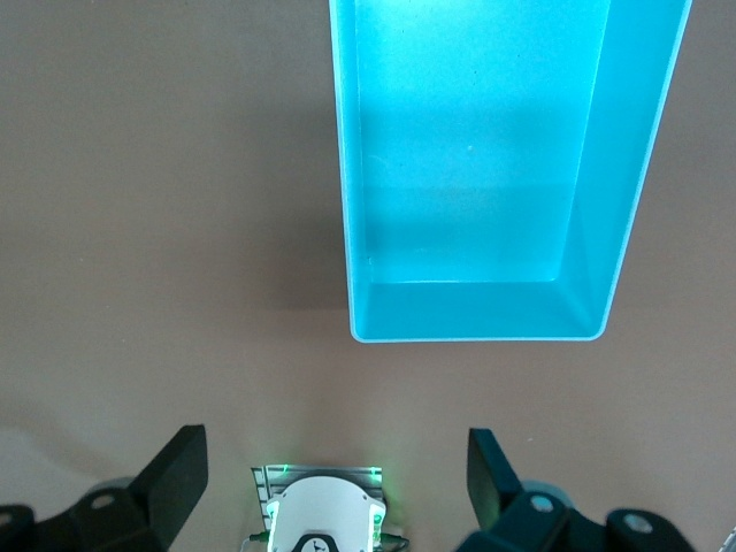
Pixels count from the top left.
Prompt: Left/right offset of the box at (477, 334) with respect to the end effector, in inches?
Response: right: 4.6

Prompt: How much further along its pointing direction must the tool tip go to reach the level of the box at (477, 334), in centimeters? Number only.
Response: 26.0

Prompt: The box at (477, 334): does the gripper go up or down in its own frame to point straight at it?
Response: down

